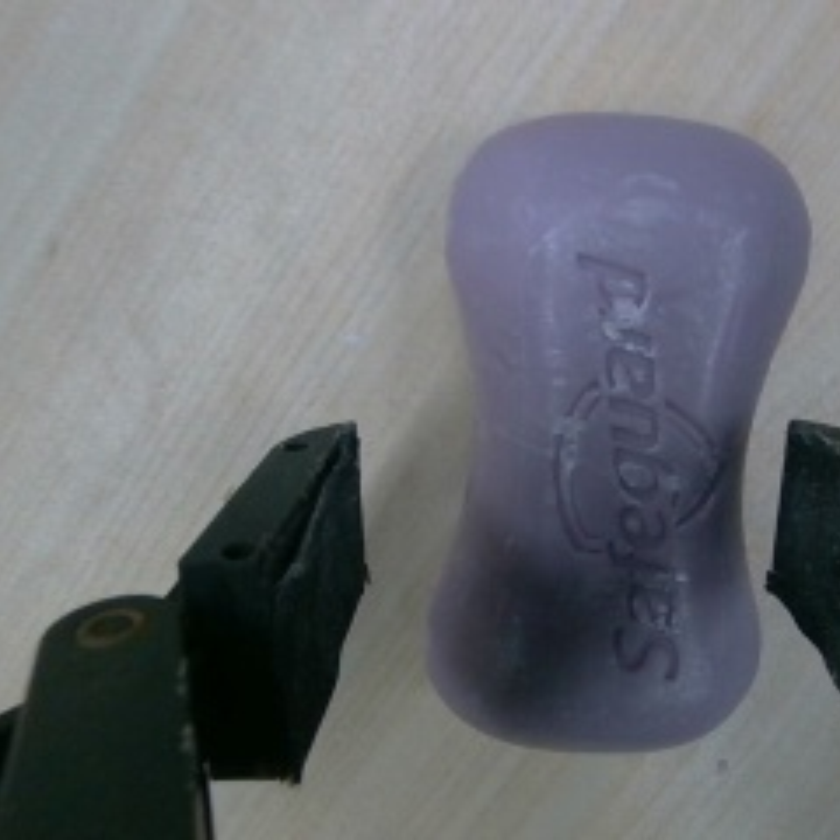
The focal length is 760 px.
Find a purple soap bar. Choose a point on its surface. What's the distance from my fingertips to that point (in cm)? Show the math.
Where the fingertips would meet: at (576, 471), depth ~ 11.4 cm
Purple soap bar: at (631, 222), depth ~ 9.4 cm
Ahead = object depth - fingertip depth = 9.4 - 11.4 = -2.0 cm
Right of the fingertips ~ 0.5 cm
Down from the fingertips ~ -3.2 cm
Straight-line distance = sqrt(ahead**2 + right**2 + down**2) = sqrt((-2.0)**2 + 0.5**2 + (-3.2)**2) = 3.8 cm
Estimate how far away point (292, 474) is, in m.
0.085
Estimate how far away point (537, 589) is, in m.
0.103
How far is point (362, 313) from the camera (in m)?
0.126
